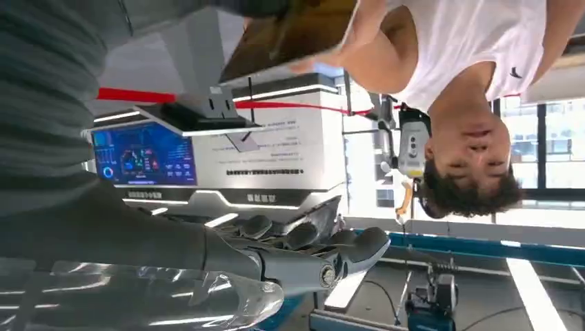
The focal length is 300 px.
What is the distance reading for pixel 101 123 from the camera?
835.5 cm

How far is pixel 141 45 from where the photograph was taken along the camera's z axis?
3.220 meters
